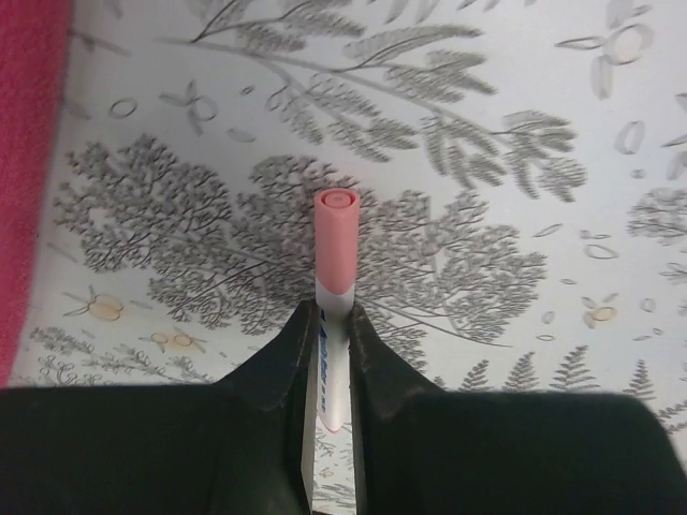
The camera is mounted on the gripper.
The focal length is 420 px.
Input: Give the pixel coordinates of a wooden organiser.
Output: not visible
Input: How far away from the viewer does the point at (335, 244) sit? A rough figure will do.
Output: 12 cm
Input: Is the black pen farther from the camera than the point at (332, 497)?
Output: no black pen in this image
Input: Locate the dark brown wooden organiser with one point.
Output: not found
Input: Estimate the distance that separates the pink-and-white pen at (334, 250) and the point at (407, 339). A rough figure will do.
Output: 6 cm
Input: How far is the point at (286, 451) from where the picture was taken? A rough figure will do.
Output: 6 cm
